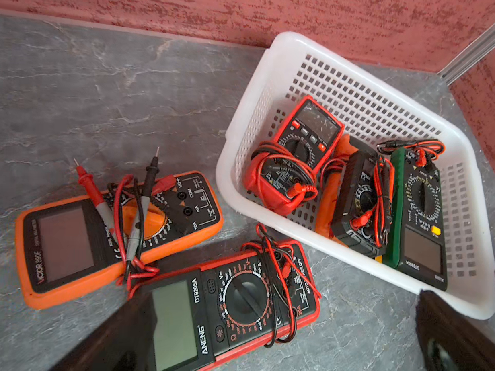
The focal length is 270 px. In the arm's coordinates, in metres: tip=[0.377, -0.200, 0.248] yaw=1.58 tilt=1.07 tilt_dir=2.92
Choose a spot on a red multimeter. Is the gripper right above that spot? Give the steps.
Red multimeter: at (230, 314)
Where the gripper would land: (200, 321)
Offset right in the image ≈ 0.028 m
Offset up in the image ≈ 0.006 m
Image right, in the arm's axes = (cos(yaw), sin(yaw)) = (cos(1.58), sin(1.58)) = (-0.009, 1.000)
Image up, in the arm's axes = (-sin(yaw), cos(yaw)) = (-1.000, -0.009)
Move = offset right * image right + offset up * image up = 0.028 * (-0.009, 1.000) + 0.006 * (-1.000, -0.009) = (-0.006, 0.028) m
New position = tip + move = (0.377, -0.200) + (-0.006, 0.028) = (0.371, -0.172) m
Length of the move = sqrt((-0.006)^2 + 0.028^2) = 0.029 m
Lined up (within 0.02 m)? 0.029 >= 0.02, so no
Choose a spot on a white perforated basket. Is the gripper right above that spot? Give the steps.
White perforated basket: at (276, 51)
Where the gripper would land: (200, 321)
Offset right in the image ≈ 0.043 m
Offset up in the image ≈ 0.285 m
Image right, in the arm's axes = (cos(yaw), sin(yaw)) = (cos(1.58), sin(1.58)) = (-0.009, 1.000)
Image up, in the arm's axes = (-sin(yaw), cos(yaw)) = (-1.000, -0.009)
Move = offset right * image right + offset up * image up = 0.043 * (-0.009, 1.000) + 0.285 * (-1.000, -0.009) = (-0.285, 0.040) m
New position = tip + move = (0.377, -0.200) + (-0.285, 0.040) = (0.092, -0.160) m
Length of the move = sqrt((-0.285)^2 + 0.040^2) = 0.288 m
Lined up (within 0.02 m)? 0.288 >= 0.02, so no
